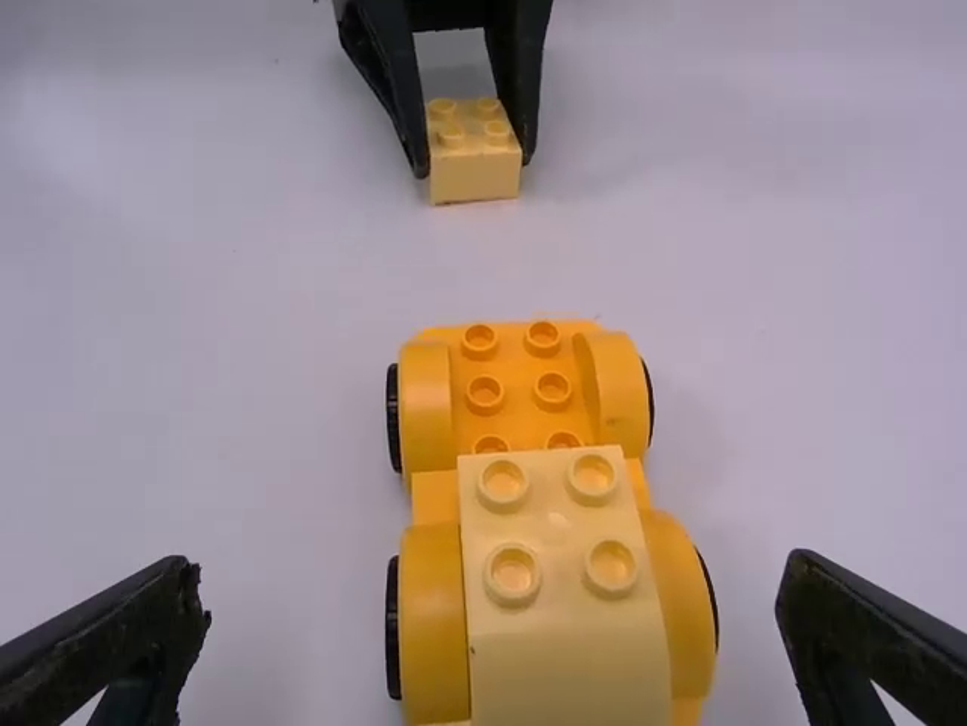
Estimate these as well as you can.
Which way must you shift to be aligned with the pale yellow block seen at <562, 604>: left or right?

right

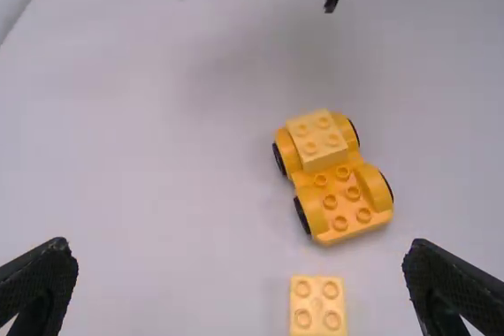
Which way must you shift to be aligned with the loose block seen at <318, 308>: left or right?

right

